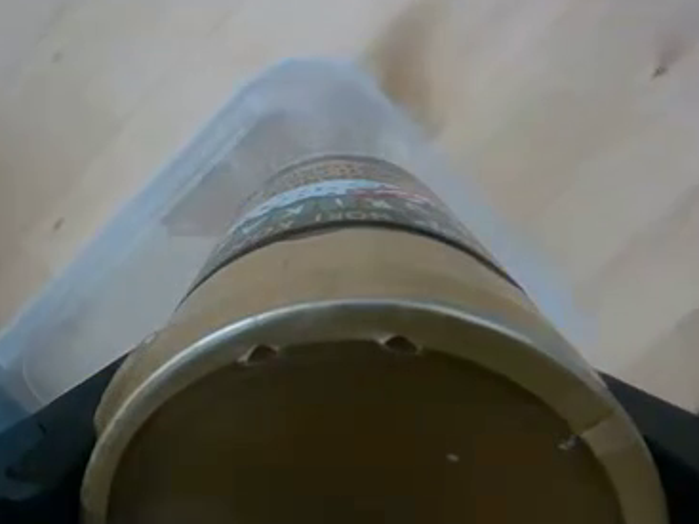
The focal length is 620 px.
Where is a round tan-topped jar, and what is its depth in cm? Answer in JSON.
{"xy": [368, 395], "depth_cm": 6.4}
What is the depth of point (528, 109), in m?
0.256
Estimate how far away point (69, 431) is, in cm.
7.1
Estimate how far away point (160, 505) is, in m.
0.069
